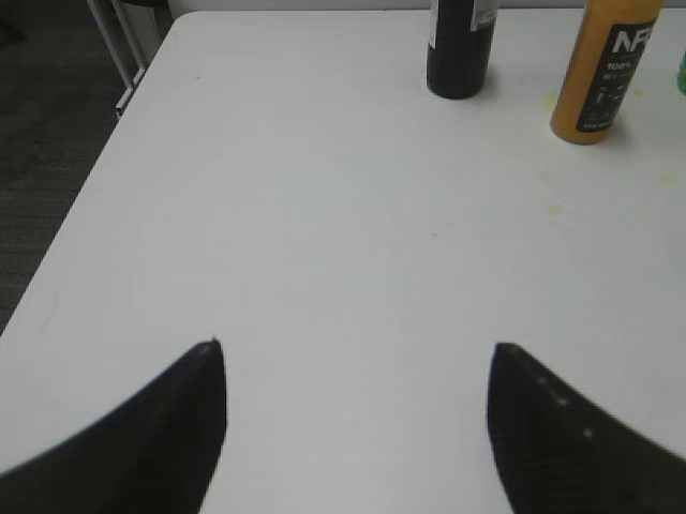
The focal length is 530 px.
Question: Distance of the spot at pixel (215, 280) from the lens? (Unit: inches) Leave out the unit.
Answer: 15.6

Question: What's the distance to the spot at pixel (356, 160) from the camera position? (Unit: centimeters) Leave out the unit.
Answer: 47.3

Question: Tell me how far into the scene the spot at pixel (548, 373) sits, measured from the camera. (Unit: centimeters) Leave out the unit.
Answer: 10.3

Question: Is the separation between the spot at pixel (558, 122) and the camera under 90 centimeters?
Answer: yes

